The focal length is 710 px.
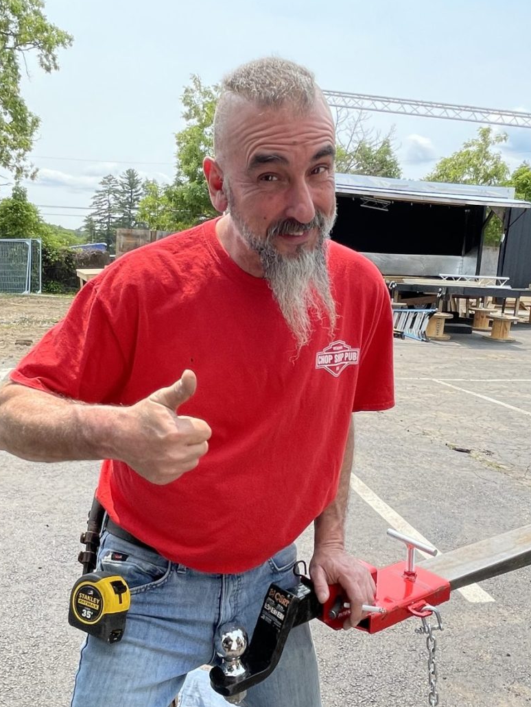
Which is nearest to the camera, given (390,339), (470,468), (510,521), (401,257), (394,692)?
(390,339)

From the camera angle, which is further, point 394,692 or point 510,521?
point 510,521

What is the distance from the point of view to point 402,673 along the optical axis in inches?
120

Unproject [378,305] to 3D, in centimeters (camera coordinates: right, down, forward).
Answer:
(37, -15, 232)

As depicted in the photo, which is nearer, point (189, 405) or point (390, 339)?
point (189, 405)

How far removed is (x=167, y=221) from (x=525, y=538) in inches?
1538

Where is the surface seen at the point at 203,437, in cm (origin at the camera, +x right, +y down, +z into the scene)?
(-13, 17, 144)

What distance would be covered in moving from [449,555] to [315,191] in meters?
1.34

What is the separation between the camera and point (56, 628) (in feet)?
10.8

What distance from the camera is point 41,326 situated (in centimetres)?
1518

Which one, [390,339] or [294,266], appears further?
[390,339]

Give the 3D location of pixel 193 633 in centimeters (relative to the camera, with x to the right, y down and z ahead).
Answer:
(-20, 77, 191)

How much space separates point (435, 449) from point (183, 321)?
5.45 m

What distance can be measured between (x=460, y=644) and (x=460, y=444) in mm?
3902

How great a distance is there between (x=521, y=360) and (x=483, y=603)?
449 inches

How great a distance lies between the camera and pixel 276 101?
73.7 inches

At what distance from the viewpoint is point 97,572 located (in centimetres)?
185

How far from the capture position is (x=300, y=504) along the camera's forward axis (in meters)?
2.07

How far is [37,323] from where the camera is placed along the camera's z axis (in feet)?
51.4

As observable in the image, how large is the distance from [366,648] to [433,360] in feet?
36.0

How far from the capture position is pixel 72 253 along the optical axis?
101 ft

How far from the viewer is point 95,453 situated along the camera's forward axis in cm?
154

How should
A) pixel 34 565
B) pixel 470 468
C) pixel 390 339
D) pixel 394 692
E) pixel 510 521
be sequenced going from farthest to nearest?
pixel 470 468, pixel 510 521, pixel 34 565, pixel 394 692, pixel 390 339
